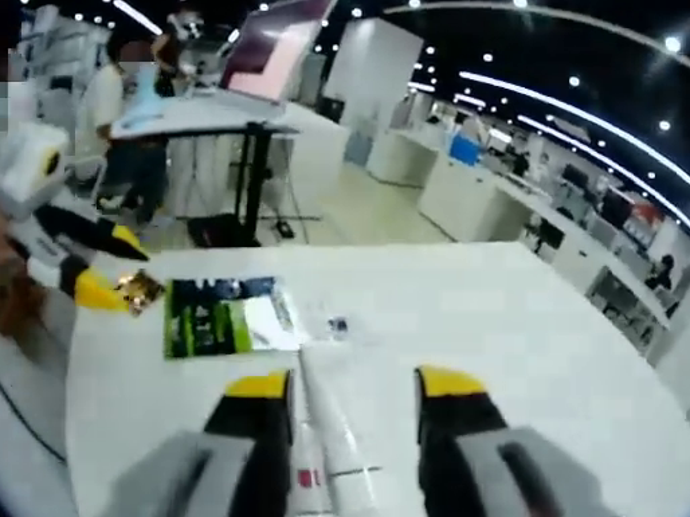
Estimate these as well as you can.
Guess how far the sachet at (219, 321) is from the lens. Depth: 28.1 cm.
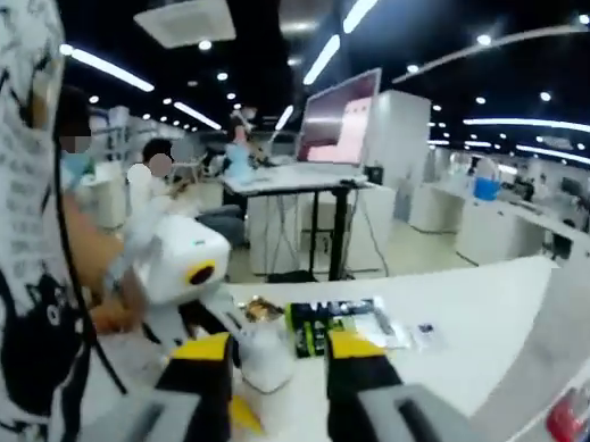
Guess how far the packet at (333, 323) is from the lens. Depth: 30.8 cm.
